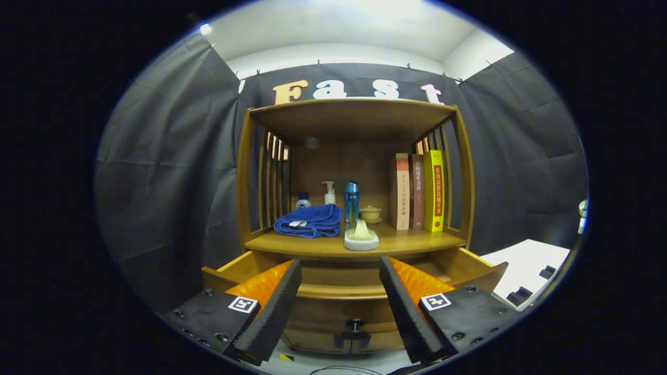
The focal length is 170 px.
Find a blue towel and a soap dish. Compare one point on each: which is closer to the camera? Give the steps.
Blue towel: at (309, 221), depth ≈ 47.6 cm
Soap dish: at (361, 239), depth ≈ 35.7 cm
Compare the depths: 35.7 < 47.6
Closer: soap dish
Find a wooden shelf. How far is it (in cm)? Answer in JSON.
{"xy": [406, 242], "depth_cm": 38.0}
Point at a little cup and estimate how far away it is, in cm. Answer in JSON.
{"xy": [370, 214], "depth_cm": 61.7}
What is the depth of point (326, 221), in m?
0.479
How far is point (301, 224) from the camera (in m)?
0.466
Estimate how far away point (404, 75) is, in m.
1.015
